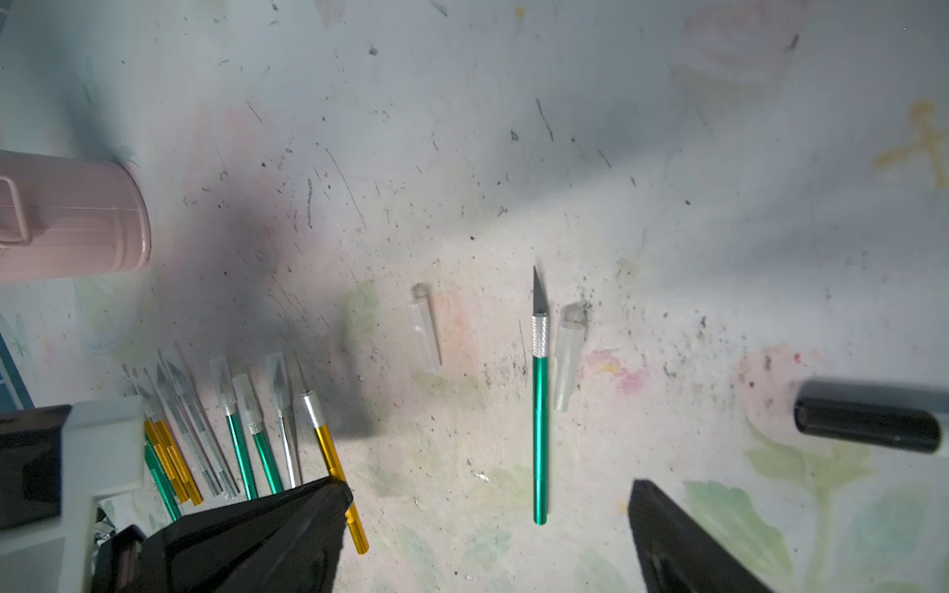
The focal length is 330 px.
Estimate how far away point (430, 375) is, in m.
0.211
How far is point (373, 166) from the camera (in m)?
0.196
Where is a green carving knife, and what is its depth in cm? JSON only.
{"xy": [539, 411], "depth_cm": 18.0}
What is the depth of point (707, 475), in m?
0.157
